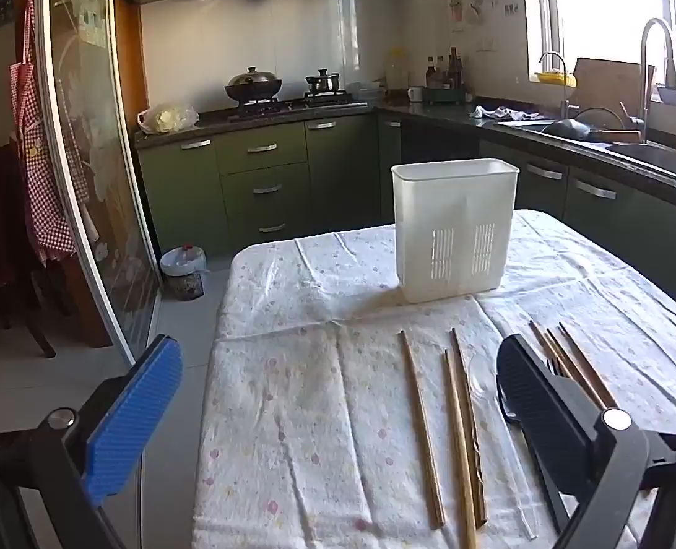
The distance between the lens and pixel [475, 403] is 0.315 m.
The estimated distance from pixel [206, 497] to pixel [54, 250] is 1.352 m.
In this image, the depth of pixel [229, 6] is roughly 1.840 m.
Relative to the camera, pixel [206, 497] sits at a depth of 0.247 m.
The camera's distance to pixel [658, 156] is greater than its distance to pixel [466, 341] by 0.450 m.
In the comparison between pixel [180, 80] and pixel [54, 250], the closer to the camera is pixel [54, 250].
